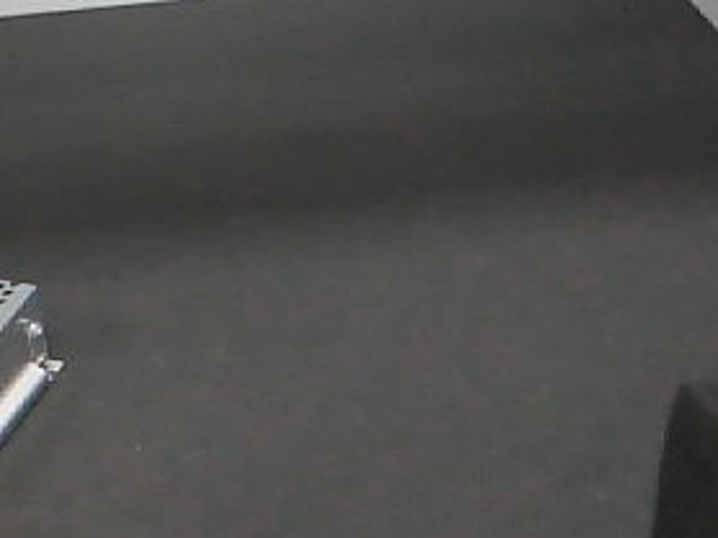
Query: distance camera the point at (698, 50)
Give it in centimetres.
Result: Depth: 74.4 centimeters.
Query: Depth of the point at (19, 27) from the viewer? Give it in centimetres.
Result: 82.6 centimeters from the camera.
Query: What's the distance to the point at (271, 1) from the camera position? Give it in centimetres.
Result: Approximately 84.1 centimeters.
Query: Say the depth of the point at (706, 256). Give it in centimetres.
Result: It's about 57.6 centimeters away.
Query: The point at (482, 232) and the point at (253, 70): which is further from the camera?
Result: The farther one is the point at (253, 70).
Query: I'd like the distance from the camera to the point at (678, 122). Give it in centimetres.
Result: That's 67.5 centimeters.
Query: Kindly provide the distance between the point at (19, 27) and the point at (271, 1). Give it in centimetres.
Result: It comes to 16.9 centimeters.
